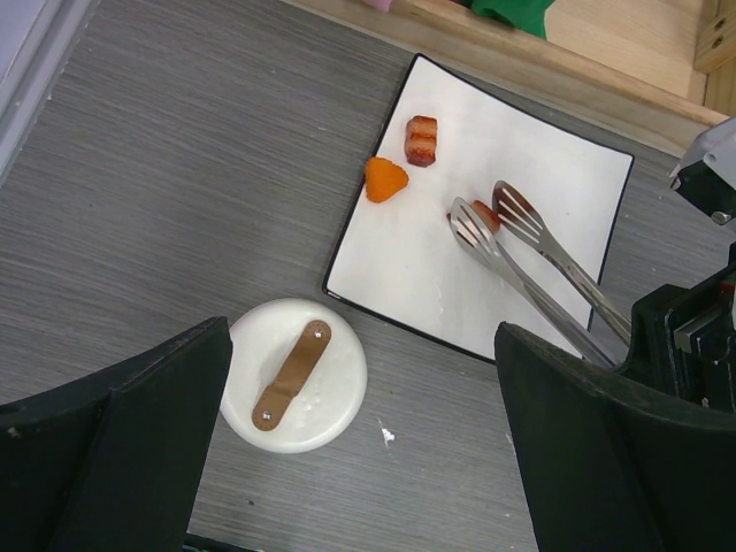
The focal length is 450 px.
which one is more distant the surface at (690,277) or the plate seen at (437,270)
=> The more distant is the surface at (690,277).
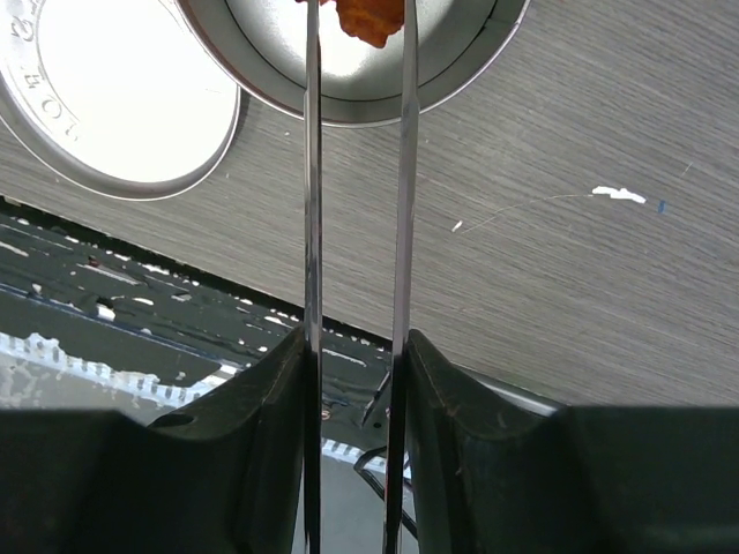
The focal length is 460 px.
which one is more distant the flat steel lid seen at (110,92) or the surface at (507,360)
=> The more distant is the surface at (507,360).
